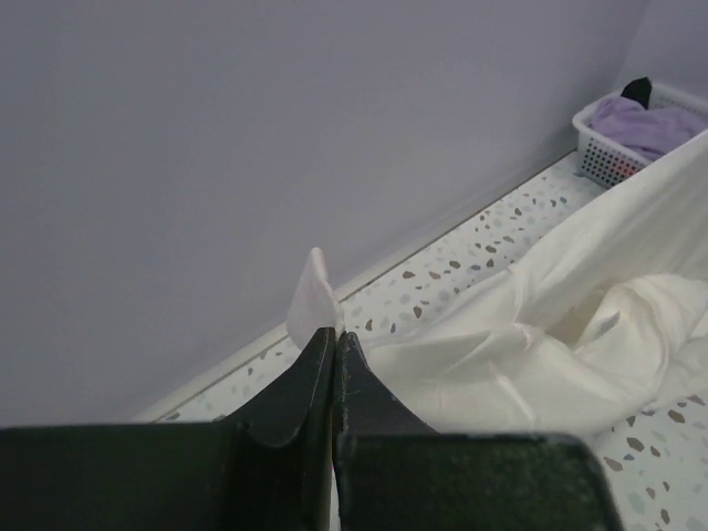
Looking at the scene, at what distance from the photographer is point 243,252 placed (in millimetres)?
491

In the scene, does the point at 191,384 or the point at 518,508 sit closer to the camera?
the point at 518,508

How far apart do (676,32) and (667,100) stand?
0.384 feet

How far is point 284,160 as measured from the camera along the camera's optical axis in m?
0.450

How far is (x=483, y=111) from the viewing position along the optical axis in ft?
2.075

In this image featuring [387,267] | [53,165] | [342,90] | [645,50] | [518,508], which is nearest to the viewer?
[518,508]

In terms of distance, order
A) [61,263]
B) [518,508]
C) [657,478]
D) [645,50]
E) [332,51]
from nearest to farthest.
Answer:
[518,508] → [61,263] → [332,51] → [657,478] → [645,50]

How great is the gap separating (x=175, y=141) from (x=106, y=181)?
0.064m

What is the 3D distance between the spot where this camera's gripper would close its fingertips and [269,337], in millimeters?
468

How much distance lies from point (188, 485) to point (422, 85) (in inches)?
21.41

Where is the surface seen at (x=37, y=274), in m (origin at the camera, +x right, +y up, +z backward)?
(-0.268, -0.005, -0.352)

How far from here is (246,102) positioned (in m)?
0.381

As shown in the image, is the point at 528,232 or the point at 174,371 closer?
the point at 174,371

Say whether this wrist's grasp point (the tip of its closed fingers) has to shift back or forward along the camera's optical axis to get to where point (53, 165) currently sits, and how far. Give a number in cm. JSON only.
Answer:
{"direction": "forward", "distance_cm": 16.4}

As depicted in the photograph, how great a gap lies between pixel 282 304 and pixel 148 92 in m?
0.331

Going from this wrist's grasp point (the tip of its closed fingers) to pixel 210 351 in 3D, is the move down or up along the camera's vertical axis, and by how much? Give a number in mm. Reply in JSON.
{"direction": "down", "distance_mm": 82}

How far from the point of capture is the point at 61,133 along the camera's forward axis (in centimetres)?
30.3

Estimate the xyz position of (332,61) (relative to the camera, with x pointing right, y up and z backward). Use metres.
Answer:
(-0.028, 0.200, -0.413)

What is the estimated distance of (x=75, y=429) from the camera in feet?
0.110

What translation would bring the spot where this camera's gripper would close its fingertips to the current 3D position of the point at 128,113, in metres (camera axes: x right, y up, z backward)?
(-0.168, 0.142, -0.176)

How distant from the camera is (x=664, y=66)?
0.818 metres

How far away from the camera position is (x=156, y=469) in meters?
0.031

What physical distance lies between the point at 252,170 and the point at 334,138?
0.102 meters

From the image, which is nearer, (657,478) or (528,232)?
(657,478)

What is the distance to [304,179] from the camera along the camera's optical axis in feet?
1.585

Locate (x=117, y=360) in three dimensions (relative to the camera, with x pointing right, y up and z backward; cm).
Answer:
(-26.4, -9.9, -46.4)

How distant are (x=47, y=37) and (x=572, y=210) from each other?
757mm
